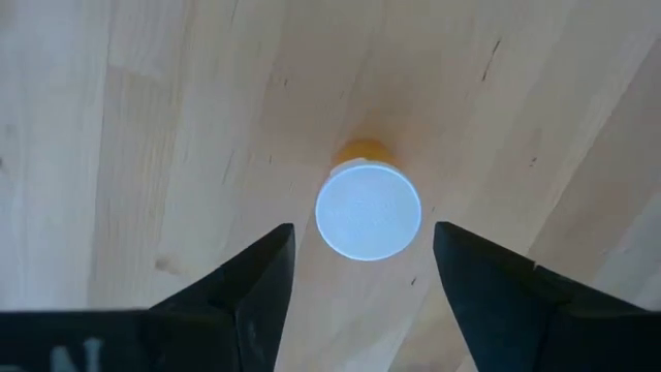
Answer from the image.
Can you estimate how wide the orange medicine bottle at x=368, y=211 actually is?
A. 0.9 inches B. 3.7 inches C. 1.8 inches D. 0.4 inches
C.
